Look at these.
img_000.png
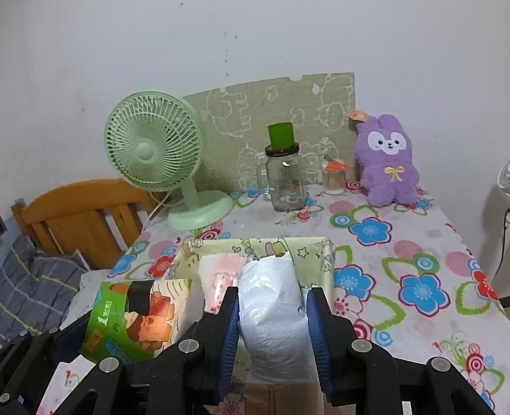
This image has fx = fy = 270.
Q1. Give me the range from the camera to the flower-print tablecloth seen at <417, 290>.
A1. 12.2 in

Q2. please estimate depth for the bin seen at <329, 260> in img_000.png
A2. 10.8 in

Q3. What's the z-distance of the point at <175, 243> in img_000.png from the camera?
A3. 21.8 in

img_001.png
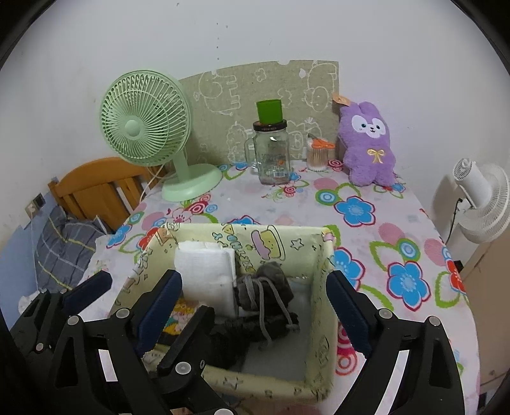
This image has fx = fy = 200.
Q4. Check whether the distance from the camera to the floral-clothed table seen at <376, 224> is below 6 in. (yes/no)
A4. No

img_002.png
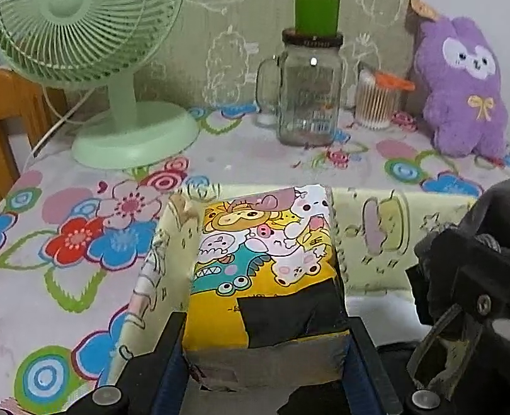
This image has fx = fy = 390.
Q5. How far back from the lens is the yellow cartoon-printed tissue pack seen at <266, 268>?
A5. 4.8 in

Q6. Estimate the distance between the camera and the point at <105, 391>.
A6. 3.0 in

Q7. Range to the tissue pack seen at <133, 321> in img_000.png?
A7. 4.9 in

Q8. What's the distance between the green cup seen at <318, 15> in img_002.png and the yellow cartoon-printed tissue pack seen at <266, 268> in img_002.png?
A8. 14.4 in

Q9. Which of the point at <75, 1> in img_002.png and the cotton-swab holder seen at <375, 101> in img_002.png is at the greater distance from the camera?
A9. The cotton-swab holder seen at <375, 101> in img_002.png

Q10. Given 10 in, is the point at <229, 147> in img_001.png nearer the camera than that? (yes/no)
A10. No

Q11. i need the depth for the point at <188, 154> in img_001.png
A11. 22.5 in

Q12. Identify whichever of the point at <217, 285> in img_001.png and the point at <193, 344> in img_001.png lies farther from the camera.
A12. The point at <217, 285> in img_001.png

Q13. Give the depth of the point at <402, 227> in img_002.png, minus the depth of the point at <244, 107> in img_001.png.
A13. -9.1 in

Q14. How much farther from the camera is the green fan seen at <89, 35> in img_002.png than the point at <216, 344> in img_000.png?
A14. 9.2 in

